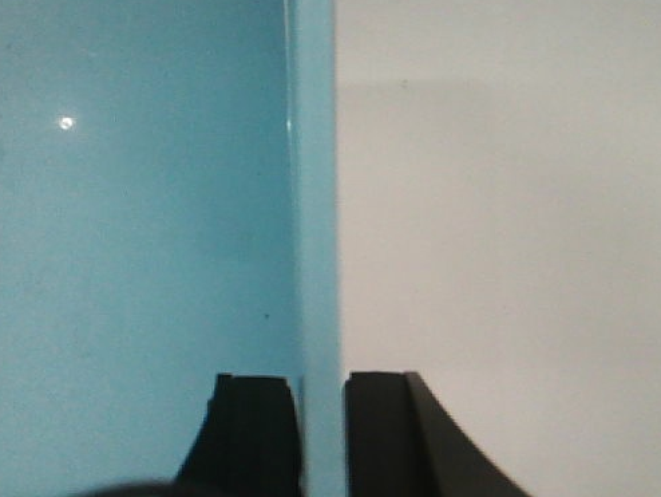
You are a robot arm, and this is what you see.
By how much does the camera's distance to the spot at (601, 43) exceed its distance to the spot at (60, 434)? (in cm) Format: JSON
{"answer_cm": 10.3}
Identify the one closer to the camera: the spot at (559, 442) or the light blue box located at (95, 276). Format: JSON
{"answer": "light blue box located at (95, 276)"}
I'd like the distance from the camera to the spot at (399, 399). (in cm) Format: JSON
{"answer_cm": 10.3}
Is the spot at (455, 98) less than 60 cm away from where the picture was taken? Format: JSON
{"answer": true}
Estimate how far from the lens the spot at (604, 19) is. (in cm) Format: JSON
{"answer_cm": 28.2}
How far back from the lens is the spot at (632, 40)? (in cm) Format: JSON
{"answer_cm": 28.3}
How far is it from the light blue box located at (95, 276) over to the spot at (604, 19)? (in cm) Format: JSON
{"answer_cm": 23.4}
